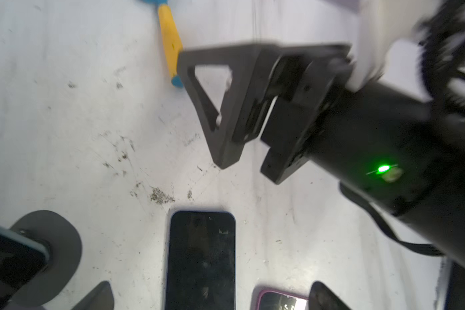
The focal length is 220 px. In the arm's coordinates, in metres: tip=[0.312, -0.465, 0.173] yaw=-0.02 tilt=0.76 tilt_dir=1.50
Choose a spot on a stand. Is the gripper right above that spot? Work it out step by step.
Stand: pixel (62, 247)
Spot straight below the gripper: (207, 261)
Error right in the image ≈ -0.152 m
Error up in the image ≈ 0.013 m
Image right, in the arm's axes = (cos(yaw), sin(yaw)) = (cos(-0.02), sin(-0.02)) = (1.000, -0.020)
Image up, in the arm's axes = (-sin(yaw), cos(yaw)) = (0.020, 1.000)
Move = error right * image right + error up * image up = -0.152 * (1.000, -0.020) + 0.013 * (0.020, 1.000) = (-0.152, 0.016) m
Target = tip + move = (0.312, -0.465) + (-0.152, 0.016) = (0.160, -0.449) m
Length of the move = sqrt((-0.152)^2 + 0.016^2) = 0.153 m
Lined up (within 0.02 m)? 0.153 >= 0.02, so no
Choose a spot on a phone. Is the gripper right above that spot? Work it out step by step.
Phone: pixel (200, 282)
Spot straight below the gripper: (207, 261)
Error right in the image ≈ -0.007 m
Error up in the image ≈ -0.020 m
Image right, in the arm's axes = (cos(yaw), sin(yaw)) = (cos(-0.02), sin(-0.02)) = (1.000, -0.020)
Image up, in the arm's axes = (-sin(yaw), cos(yaw)) = (0.020, 1.000)
Move = error right * image right + error up * image up = -0.007 * (1.000, -0.020) + (-0.020) * (0.020, 1.000) = (-0.007, -0.020) m
Target = tip + move = (0.312, -0.465) + (-0.007, -0.020) = (0.305, -0.485) m
Length of the move = sqrt((-0.007)^2 + (-0.020)^2) = 0.021 m
Lined up (within 0.02 m)? 0.021 >= 0.02, so no
